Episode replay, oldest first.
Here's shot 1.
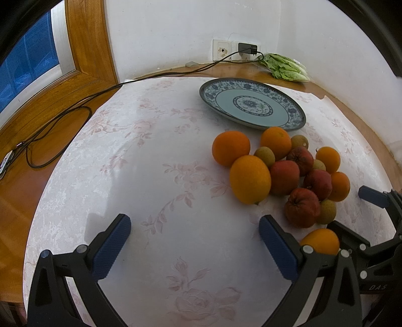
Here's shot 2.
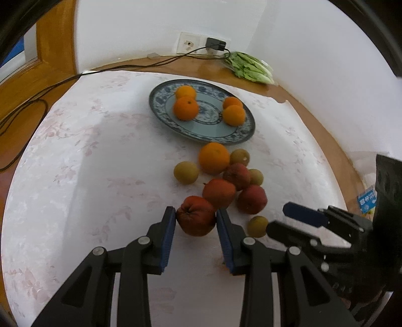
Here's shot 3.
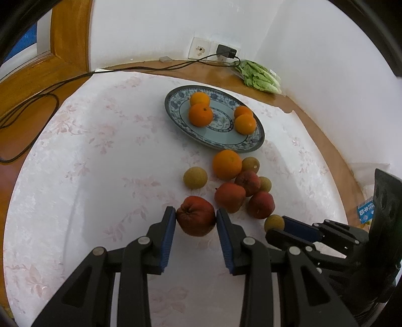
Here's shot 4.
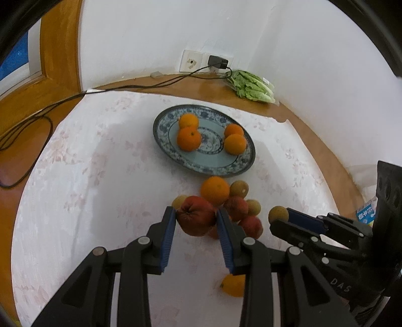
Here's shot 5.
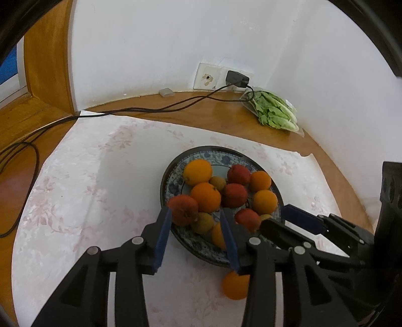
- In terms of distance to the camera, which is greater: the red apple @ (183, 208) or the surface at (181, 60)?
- The surface at (181, 60)
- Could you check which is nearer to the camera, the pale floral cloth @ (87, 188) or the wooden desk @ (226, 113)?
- The pale floral cloth
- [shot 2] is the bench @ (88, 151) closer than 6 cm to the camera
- No
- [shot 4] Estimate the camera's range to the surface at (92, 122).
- 22.3 cm
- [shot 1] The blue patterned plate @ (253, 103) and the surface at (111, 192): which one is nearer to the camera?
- The surface at (111, 192)
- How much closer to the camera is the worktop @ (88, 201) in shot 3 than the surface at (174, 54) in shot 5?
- 17.3 cm
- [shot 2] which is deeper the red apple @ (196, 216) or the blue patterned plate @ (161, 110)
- The blue patterned plate
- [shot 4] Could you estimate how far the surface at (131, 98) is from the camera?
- 29.8 cm
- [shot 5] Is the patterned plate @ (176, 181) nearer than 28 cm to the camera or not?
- Yes
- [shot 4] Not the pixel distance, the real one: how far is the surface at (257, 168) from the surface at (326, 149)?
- 50.3 cm
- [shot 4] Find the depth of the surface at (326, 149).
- 47.1 cm
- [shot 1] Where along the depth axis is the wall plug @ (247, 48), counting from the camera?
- 40.2 cm
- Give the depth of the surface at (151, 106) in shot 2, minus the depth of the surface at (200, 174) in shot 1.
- 5.0 cm
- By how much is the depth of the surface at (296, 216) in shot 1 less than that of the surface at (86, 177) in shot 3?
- 4.2 cm
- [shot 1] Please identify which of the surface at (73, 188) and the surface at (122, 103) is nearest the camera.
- The surface at (73, 188)
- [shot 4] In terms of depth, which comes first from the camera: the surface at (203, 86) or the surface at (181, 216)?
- The surface at (181, 216)
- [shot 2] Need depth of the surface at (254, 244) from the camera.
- 7.4 cm
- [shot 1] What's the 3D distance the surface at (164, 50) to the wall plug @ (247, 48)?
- 30.3 cm
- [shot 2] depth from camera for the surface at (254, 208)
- 14.5 cm
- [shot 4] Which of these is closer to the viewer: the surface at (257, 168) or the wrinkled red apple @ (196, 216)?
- The wrinkled red apple @ (196, 216)
